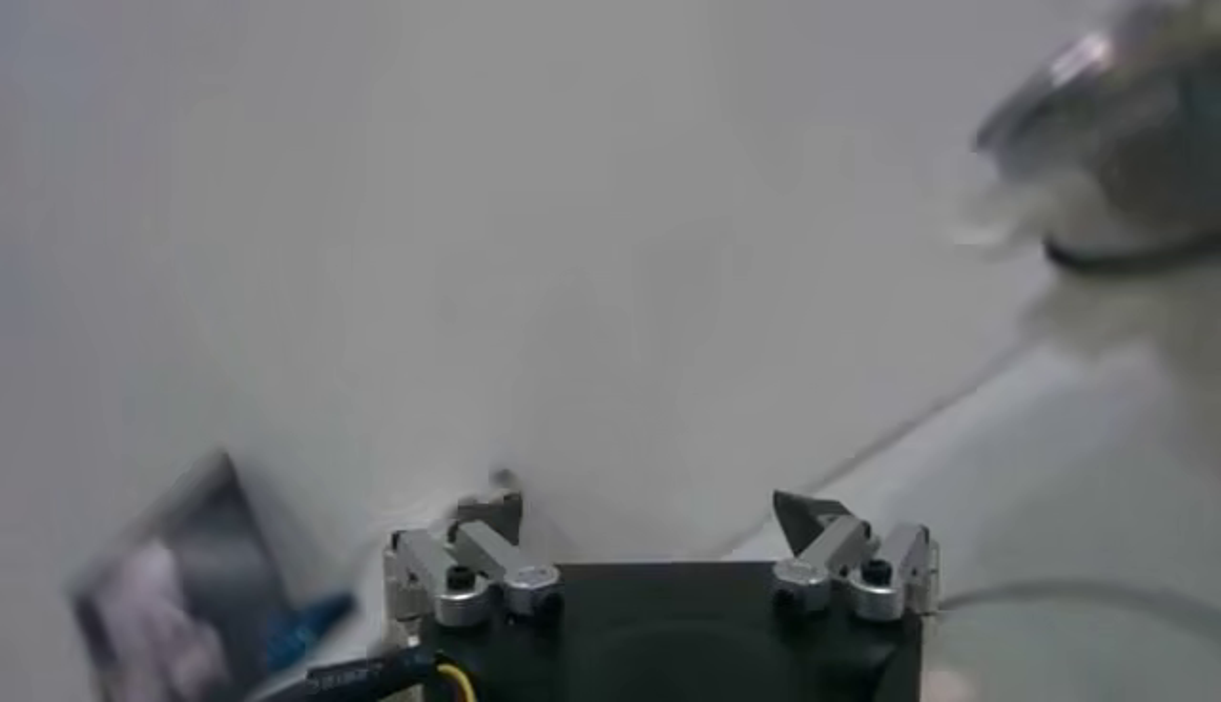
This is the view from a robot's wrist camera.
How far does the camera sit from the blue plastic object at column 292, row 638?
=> Close to 0.549 m.
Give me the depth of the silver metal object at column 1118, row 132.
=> 0.221 m or so.
